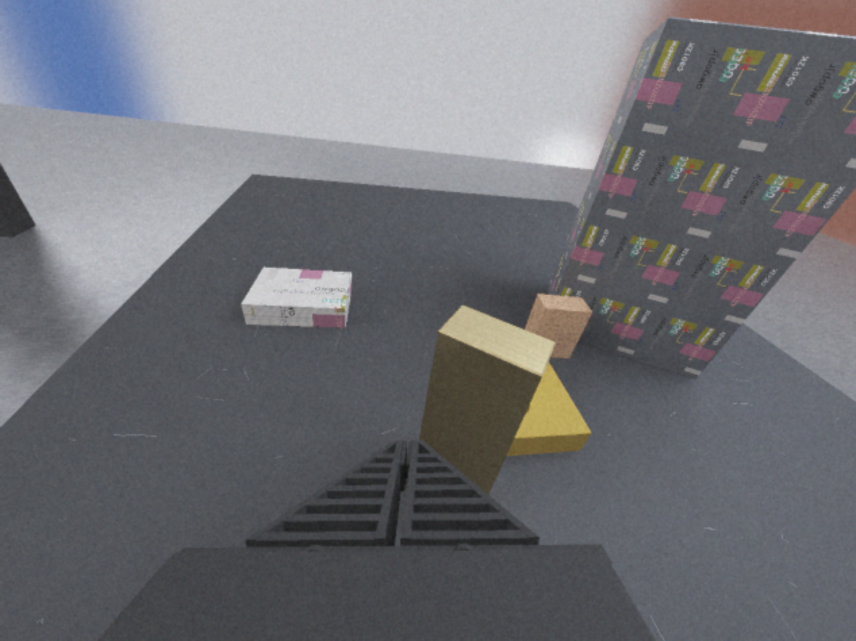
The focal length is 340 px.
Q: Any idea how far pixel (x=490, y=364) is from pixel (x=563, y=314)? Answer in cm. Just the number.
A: 18.0
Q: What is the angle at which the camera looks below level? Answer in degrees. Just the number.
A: 36
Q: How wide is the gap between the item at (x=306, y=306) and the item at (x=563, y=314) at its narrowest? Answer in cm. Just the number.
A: 17.6
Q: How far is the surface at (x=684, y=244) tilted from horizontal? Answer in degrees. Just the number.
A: 90
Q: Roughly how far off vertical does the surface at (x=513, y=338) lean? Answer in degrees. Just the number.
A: 90
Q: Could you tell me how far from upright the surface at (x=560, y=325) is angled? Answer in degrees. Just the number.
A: 0
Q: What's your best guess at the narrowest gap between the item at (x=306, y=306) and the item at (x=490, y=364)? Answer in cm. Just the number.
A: 14.3
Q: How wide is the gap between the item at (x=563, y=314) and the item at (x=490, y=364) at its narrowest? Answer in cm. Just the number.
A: 13.3
